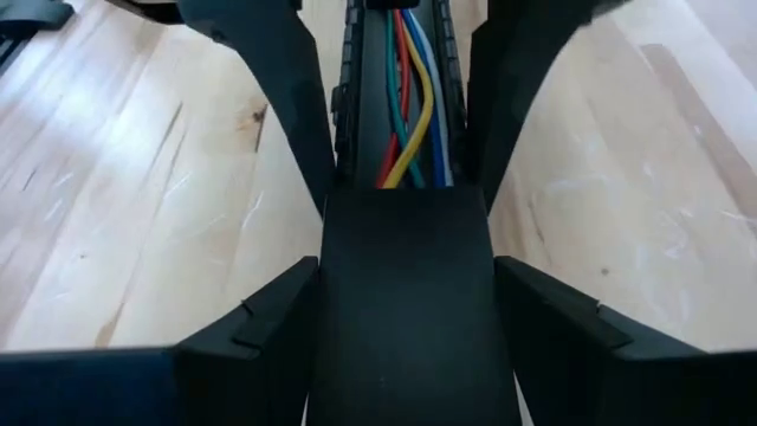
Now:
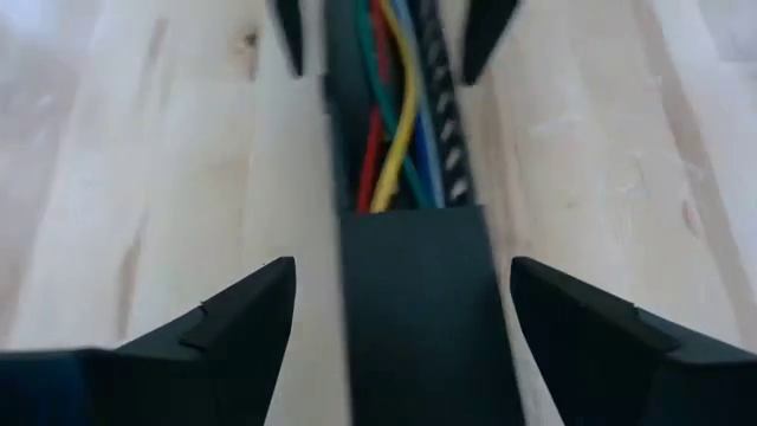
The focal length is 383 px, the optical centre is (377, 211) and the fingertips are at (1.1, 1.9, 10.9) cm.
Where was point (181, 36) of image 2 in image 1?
[195, 117]
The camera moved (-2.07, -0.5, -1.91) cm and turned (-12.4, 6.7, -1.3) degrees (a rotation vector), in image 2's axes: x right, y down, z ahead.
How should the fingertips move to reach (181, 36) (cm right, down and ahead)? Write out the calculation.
Same point in image 1: (195, 117)
Lens distortion: small
Corrected for the turn = (195, 117) rotated by (12.4, -6.7, 1.3) degrees = (121, 7)
Shift in x = 121 - 181 = -60 px
Pixels from centre = 121 - 377 = -256 px
Depth = (focal length × move right - pixels from centre × move ahead) / shift = (383 × (-2.07) - (-256) × (-1.91)) / (-60) = (-792.81 - 488.96) / (-60) = -1281.77 / (-60) = 21.4 cm
Right of the camera ≈ -11.1 cm
Down from the camera ≈ -9.9 cm
Offset = (right, down, depth) - fingertips = (-11.1, -9.9, 21.4) - (1.1, 1.9, 10.9) = (-12.2, -11.8, 10.5) cm
Between the fingers? no
